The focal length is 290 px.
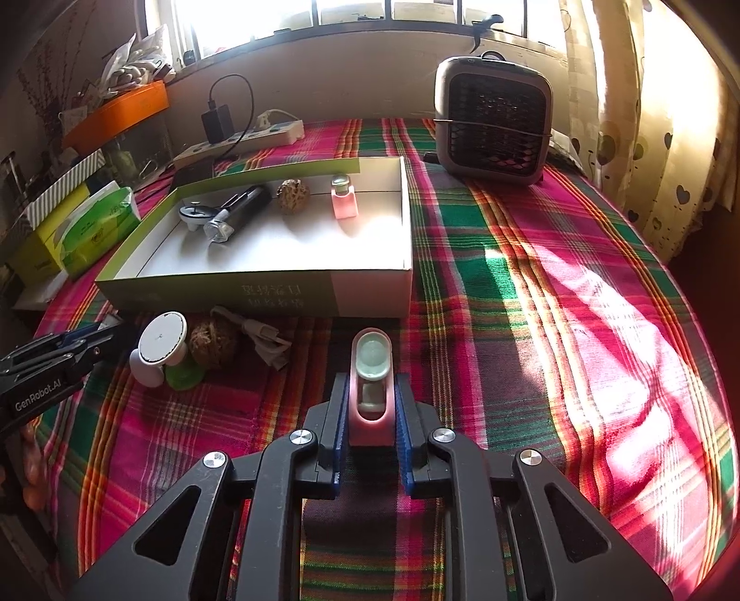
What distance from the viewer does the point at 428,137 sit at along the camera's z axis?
368 mm

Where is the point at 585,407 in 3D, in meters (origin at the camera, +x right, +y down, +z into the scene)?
(0.112, 0.050, 0.109)

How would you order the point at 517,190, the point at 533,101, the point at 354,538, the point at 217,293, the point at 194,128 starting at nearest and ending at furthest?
the point at 354,538, the point at 217,293, the point at 533,101, the point at 517,190, the point at 194,128

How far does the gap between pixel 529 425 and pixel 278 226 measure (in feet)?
0.73

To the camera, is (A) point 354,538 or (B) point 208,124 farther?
(B) point 208,124

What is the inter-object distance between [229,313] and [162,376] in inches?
2.23

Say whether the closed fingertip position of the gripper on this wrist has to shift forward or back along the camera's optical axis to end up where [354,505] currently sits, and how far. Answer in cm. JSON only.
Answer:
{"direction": "back", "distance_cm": 3.4}

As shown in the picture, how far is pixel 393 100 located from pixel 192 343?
1.836ft

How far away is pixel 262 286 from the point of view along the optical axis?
0.14m

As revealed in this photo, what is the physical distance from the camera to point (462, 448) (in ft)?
0.23

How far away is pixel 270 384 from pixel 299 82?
0.58 metres

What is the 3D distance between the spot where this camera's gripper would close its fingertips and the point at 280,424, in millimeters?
46

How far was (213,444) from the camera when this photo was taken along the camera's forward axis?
0.368ft

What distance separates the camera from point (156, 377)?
0.12 m

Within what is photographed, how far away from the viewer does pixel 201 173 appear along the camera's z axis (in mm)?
327

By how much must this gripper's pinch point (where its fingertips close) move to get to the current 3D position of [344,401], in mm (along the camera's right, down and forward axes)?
(-10, -4, -32)

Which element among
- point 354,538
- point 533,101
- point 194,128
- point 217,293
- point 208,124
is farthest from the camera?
point 194,128

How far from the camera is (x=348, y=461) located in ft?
0.35

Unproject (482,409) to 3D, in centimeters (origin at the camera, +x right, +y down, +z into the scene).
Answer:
(5.2, 4.6, 11.8)

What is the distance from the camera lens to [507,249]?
0.18 m

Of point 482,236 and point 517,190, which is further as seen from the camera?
point 517,190

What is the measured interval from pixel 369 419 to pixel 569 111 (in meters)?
0.57

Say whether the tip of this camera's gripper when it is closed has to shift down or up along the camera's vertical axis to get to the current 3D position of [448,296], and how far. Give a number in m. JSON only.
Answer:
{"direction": "up", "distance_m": 0.044}

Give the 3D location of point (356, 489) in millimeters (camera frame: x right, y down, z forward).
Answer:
(-5, 73, 99)

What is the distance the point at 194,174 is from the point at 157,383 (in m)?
0.34

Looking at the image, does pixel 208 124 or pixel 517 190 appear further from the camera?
pixel 208 124

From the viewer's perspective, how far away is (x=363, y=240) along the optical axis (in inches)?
7.81
